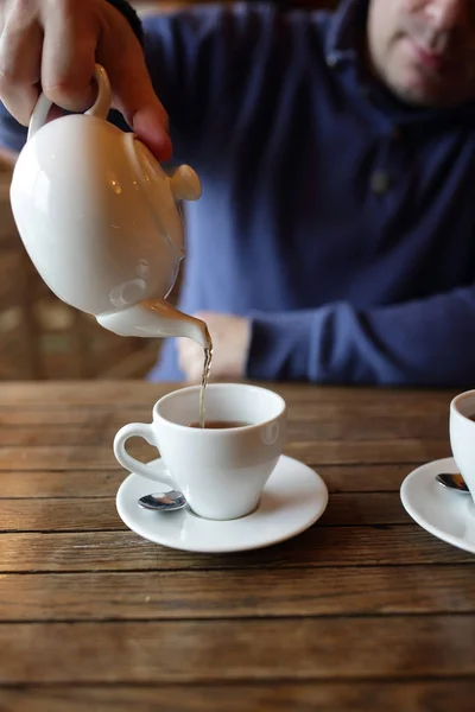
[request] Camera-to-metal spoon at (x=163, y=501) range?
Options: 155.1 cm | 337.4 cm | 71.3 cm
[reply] 71.3 cm
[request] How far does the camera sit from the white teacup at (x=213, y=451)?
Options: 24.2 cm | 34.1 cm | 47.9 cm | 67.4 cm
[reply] 67.4 cm
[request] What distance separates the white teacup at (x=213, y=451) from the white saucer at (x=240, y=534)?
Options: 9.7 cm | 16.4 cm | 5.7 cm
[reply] 5.7 cm
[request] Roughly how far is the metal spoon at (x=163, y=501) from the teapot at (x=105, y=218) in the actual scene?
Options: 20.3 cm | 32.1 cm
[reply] 20.3 cm
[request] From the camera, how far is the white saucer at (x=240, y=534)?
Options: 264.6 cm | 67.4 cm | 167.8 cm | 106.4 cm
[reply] 67.4 cm
